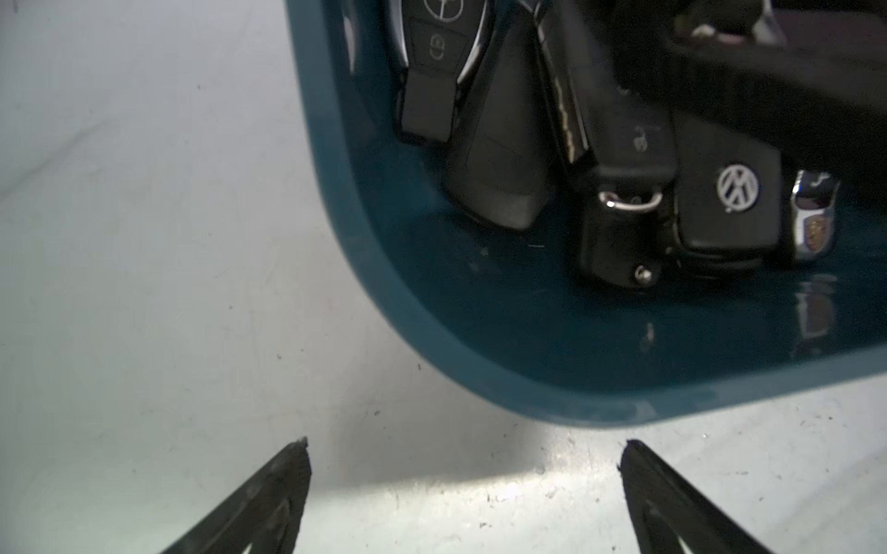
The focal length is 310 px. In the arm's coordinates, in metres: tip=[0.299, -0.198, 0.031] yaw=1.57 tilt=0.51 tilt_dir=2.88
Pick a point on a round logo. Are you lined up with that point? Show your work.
Round logo: at (737, 179)
Going straight down, the gripper lands at: (444, 429)
Gap right in the image ≈ 0.080 m
Gap up in the image ≈ 0.076 m
Image right, in the arm's axes = (cos(yaw), sin(yaw)) = (cos(1.57), sin(1.57)) = (0.001, 1.000)
Image up, in the arm's axes = (-sin(yaw), cos(yaw)) = (-1.000, 0.001)
Move = gap right × image right + gap up × image up = 0.080 × (0.001, 1.000) + 0.076 × (-1.000, 0.001) = (-0.076, 0.080) m
New position = tip + move = (0.299, -0.198) + (-0.076, 0.080) = (0.223, -0.118) m
Distance to move = √((-0.076)² + 0.080²) = 0.110 m
Lined up (within 0.02 m)? 0.110 ≥ 0.02, so no
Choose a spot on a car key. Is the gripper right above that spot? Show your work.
Car key: at (439, 31)
Going straight down, the gripper lands at: (444, 429)
Gap right in the image ≈ -0.004 m
Gap up in the image ≈ 0.119 m
Image right, in the arm's axes = (cos(yaw), sin(yaw)) = (cos(1.57), sin(1.57)) = (0.001, 1.000)
Image up, in the arm's axes = (-sin(yaw), cos(yaw)) = (-1.000, 0.001)
Move = gap right × image right + gap up × image up = -0.004 × (0.001, 1.000) + 0.119 × (-1.000, 0.001) = (-0.119, -0.004) m
New position = tip + move = (0.299, -0.198) + (-0.119, -0.004) = (0.180, -0.202) m
Distance to move = √((-0.119)² + (-0.004)²) = 0.119 m
Lined up (within 0.02 m)? 0.119 ≥ 0.02, so no
